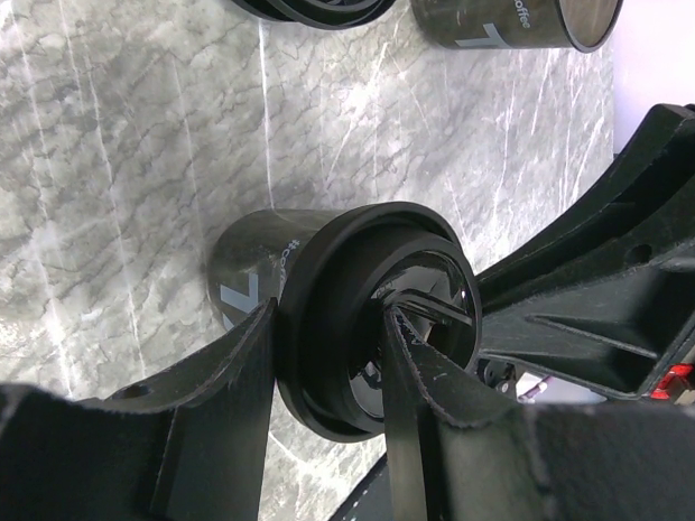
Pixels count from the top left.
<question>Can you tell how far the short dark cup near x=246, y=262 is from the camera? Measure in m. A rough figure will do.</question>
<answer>0.18 metres</answer>
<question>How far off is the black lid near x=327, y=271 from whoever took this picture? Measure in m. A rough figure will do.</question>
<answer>0.14 metres</answer>
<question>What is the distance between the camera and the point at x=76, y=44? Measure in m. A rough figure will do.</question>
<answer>0.16 metres</answer>
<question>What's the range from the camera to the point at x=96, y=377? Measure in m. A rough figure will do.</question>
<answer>0.19 metres</answer>
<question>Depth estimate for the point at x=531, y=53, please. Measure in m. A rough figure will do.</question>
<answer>0.36 metres</answer>
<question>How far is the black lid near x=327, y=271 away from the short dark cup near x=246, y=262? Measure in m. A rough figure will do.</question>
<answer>0.06 metres</answer>
